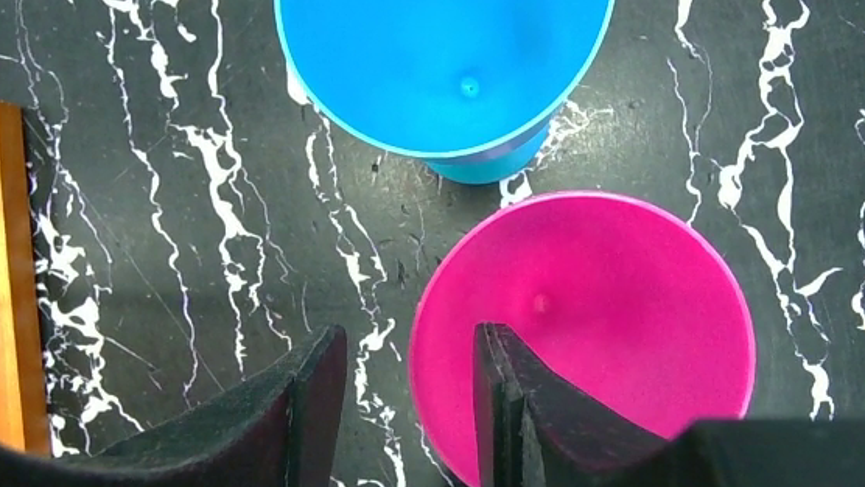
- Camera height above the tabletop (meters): 0.313
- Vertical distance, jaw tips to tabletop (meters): 0.166
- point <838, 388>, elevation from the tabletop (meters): 0.000
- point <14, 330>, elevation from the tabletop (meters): 0.018
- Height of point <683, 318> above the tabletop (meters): 0.161
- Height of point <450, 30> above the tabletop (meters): 0.078
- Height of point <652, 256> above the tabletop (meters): 0.160
